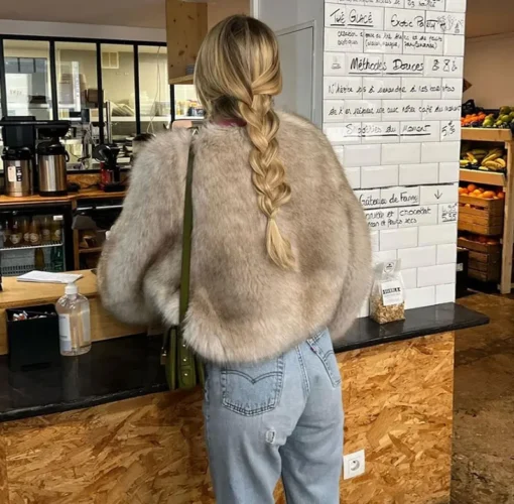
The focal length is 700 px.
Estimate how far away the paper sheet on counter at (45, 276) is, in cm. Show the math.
Opposite edges: (18, 276), (79, 279)
Actual size ≈ 20.5 cm
Apparent size = sqrt((79 - 18)^2 + (279 - 276)^2) = 61 px
Depth = focal length * actual size / apparent size = 700 * 20.5 / 61 = 235.2 cm
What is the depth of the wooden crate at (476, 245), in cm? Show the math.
Opposite edges: (457, 242), (501, 246)
Actual size ≈ 38.1 cm
Apparent size = sqrt((501 - 457)^2 + (246 - 242)^2) = 44 px
Depth = focal length * actual size / apparent size = 700 * 38.1 / 44 = 606.1 cm
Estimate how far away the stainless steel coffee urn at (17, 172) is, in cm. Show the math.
Opposite edges: (17, 148), (18, 197)
Actual size ≈ 35.0 cm
Apparent size = sqrt((18 - 17)^2 + (197 - 148)^2) = 49 px
Depth = focal length * actual size / apparent size = 700 * 35.0 / 49 = 500.0 cm
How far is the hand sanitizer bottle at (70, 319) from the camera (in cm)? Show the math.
Opposite edges: (70, 283), (77, 355)
Actual size ≈ 21.8 cm
Apparent size = sqrt((77 - 70)^2 + (355 - 283)^2) = 72 px
Depth = focal length * actual size / apparent size = 700 * 21.8 / 72 = 211.9 cm
